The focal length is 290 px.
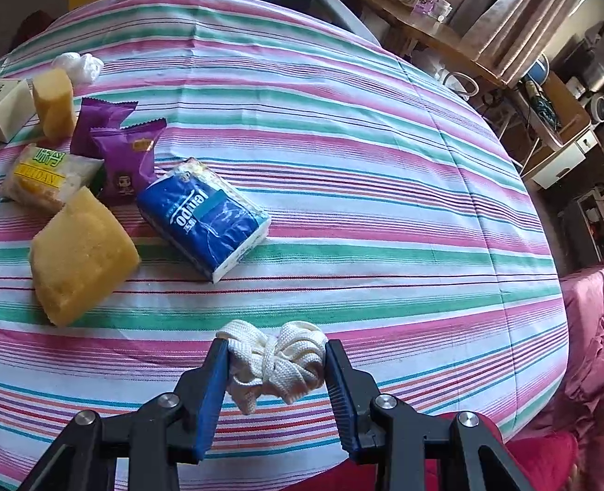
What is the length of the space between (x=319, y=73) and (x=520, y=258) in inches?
14.03

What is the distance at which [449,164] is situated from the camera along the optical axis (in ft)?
1.065

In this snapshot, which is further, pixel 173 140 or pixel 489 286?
pixel 489 286

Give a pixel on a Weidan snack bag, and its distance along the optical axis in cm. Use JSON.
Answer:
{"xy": [41, 175], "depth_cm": 14.4}

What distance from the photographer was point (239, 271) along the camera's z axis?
0.184 metres

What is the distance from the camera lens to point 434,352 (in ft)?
0.650

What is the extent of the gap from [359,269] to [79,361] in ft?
0.674

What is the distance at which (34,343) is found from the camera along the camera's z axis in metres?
0.116

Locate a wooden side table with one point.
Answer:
(440, 34)

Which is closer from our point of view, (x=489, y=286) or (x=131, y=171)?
(x=131, y=171)

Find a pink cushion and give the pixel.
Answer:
(603, 364)

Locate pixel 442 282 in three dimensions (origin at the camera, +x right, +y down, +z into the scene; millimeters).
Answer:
(126, 31, 233)

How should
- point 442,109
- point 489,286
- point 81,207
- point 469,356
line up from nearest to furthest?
point 81,207, point 469,356, point 489,286, point 442,109

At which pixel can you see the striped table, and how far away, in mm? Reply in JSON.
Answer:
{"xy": [371, 155], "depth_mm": 277}

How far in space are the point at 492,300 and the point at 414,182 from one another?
0.149 metres

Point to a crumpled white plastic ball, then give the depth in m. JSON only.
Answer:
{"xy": [80, 66], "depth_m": 0.201}

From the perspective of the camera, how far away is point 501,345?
0.224m

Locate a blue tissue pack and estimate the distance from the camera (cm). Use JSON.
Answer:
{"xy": [203, 213], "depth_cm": 16.5}

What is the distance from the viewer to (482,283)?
25.2 cm

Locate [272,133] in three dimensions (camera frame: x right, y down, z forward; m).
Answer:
(-0.025, -0.105, 0.252)

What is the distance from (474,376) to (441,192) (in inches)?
7.72

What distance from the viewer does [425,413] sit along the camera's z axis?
0.174 m

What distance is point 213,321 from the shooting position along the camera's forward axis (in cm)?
16.4
